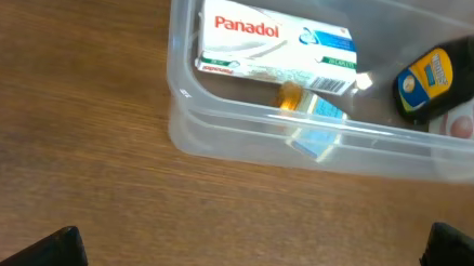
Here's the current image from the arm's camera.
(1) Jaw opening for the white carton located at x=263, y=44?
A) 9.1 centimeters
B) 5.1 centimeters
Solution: B
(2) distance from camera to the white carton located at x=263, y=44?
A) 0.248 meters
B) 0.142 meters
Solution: A
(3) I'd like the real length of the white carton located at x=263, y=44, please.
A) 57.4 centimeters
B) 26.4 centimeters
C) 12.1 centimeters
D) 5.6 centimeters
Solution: C
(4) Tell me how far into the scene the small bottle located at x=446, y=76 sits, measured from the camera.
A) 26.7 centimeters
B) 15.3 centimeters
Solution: A
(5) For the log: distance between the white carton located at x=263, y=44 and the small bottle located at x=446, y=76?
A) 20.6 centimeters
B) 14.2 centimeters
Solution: B
